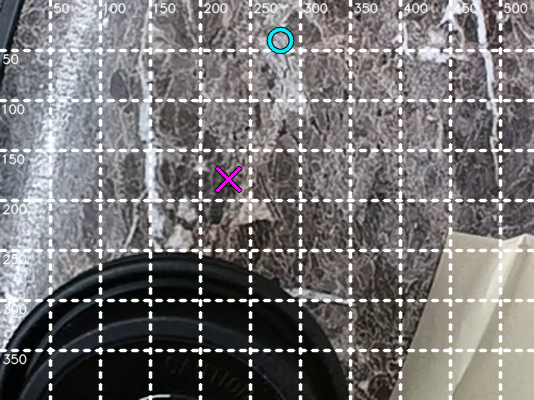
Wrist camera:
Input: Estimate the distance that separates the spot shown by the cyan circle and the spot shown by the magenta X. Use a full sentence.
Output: The distance from the spot shown by the cyan circle to the spot shown by the magenta X is 67 millimeters.
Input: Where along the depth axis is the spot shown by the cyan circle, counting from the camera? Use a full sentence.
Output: Along the camera's viewing axis, the spot shown by the cyan circle is 219 millimeters out.
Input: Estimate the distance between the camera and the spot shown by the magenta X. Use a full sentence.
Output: Seen from the camera, the spot shown by the magenta X lies at a depth of 217 millimeters.
